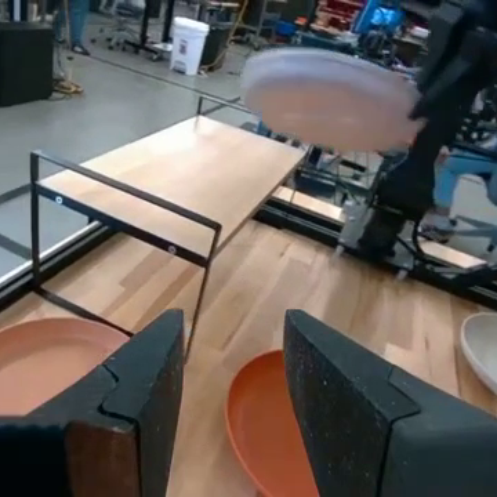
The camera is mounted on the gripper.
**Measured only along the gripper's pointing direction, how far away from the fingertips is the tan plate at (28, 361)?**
Still 284 mm.

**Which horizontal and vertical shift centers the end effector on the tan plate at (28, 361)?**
I'd say 182 mm left and 198 mm down.

